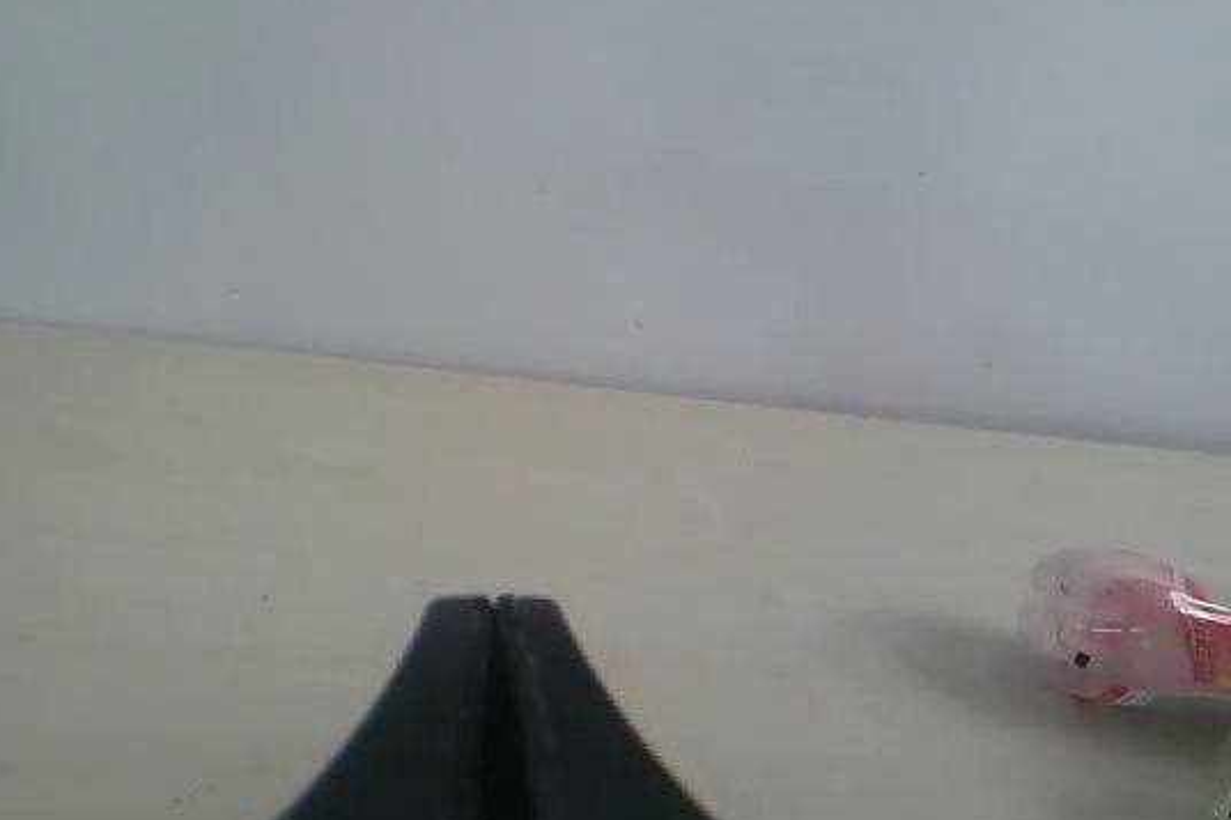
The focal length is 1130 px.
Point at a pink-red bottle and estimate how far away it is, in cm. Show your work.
Pixel: (1128, 628)
Edges: (1124, 550), (1124, 706)
Size in pixels = 706 - 550 = 156 px
Physical size ≈ 6.7 cm
Distance from the camera = focal length × physical size / size in pixels = 1130 × 6.7 / 156 = 48.5 cm
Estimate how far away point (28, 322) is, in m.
0.67
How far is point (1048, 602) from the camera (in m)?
0.51
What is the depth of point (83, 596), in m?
0.45
